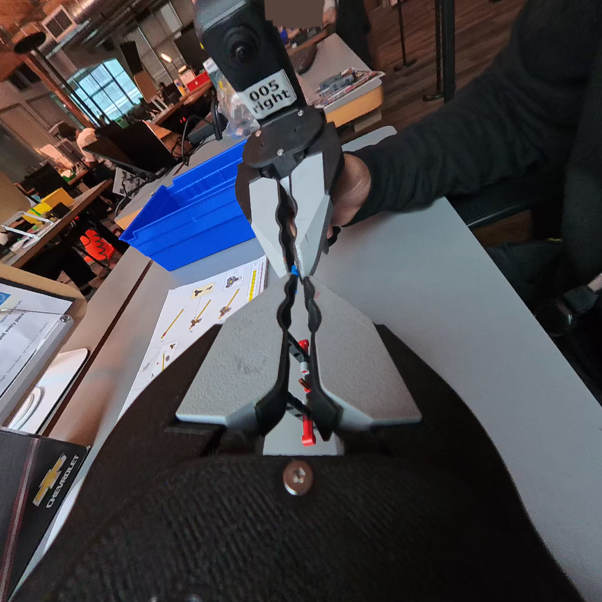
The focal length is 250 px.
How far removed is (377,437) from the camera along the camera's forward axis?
6.1cm

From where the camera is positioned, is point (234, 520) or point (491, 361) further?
point (491, 361)

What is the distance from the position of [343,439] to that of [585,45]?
13.85 inches

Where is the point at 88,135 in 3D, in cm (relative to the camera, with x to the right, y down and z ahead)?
(-299.8, -233.8, 356.4)

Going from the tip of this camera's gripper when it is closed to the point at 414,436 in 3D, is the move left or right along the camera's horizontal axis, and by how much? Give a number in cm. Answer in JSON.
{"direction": "right", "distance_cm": 2.7}

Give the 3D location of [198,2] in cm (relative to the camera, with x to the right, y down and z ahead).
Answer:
(-6.0, -17.3, 14.7)

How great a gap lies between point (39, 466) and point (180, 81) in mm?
5978

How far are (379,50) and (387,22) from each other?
0.867 m

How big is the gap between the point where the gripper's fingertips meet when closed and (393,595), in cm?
13.0

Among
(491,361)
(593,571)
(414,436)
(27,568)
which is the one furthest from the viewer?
(27,568)

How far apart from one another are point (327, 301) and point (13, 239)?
240.4 centimetres

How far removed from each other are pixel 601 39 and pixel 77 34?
26.913 ft

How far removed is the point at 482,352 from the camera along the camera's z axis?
0.195 meters

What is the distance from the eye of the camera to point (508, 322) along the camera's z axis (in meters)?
0.200

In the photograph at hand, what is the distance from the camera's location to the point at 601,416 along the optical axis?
14.8cm

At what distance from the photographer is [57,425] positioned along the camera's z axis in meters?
0.356

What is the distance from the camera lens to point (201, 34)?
0.150 meters

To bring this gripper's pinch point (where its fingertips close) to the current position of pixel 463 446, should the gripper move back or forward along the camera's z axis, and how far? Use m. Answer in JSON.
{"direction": "back", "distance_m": 0.094}

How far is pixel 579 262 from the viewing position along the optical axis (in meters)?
0.195

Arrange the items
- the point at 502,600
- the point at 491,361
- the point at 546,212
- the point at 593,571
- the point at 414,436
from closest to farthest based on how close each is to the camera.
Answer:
1. the point at 502,600
2. the point at 414,436
3. the point at 593,571
4. the point at 491,361
5. the point at 546,212

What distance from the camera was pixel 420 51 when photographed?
290.8 centimetres

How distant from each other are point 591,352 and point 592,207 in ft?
0.365

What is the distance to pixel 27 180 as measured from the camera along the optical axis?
314.2cm

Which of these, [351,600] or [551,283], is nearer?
[351,600]

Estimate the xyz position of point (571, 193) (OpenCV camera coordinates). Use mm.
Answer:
(228, -90, 213)

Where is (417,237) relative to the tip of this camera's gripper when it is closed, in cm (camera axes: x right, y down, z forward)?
(13.7, -6.0, 14.4)

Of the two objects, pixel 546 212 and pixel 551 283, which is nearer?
pixel 551 283
